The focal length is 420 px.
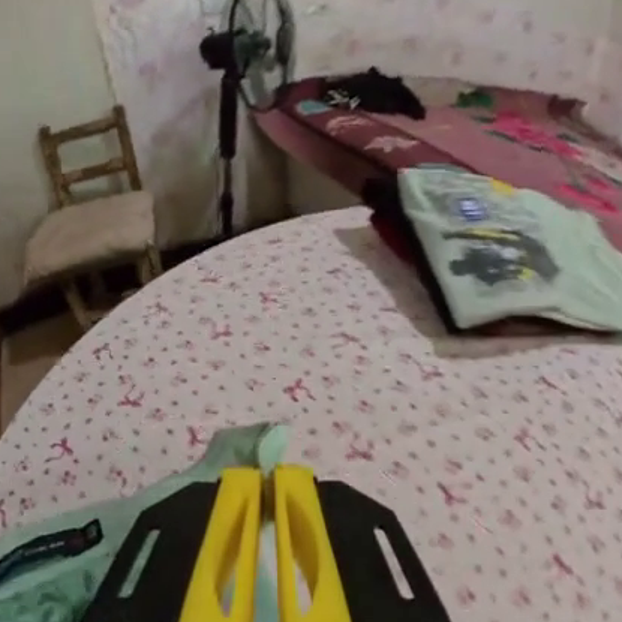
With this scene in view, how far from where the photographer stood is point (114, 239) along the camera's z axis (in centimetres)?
124.4

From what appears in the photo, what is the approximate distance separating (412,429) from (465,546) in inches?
4.63

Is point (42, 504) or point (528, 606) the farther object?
point (42, 504)

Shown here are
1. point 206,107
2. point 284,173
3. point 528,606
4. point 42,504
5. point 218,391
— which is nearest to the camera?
point 528,606

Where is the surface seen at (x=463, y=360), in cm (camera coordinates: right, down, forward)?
(16.7, 4.5, 45.1)

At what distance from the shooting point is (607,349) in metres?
0.496

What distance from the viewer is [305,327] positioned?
478 millimetres

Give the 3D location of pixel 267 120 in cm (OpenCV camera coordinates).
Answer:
(-14.8, -76.2, 165.9)

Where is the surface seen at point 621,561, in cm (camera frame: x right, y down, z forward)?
(29.0, 18.7, 27.6)

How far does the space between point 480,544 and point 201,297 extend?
1.343 feet

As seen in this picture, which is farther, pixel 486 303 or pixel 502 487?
pixel 486 303

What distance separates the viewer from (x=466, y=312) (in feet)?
1.441

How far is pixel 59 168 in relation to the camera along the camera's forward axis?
1.408 m

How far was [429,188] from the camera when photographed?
53.4 centimetres

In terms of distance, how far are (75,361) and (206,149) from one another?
4.587 ft

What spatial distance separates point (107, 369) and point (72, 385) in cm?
4.2

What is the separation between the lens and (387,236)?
23.67 inches

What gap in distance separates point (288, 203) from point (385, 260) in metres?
1.418

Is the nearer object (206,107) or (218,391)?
(218,391)

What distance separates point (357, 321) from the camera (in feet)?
1.609

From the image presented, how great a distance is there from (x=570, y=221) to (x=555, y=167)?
41.71 inches

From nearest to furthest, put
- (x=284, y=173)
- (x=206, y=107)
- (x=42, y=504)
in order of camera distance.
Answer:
(x=42, y=504) < (x=206, y=107) < (x=284, y=173)

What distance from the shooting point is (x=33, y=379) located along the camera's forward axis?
4.701 feet
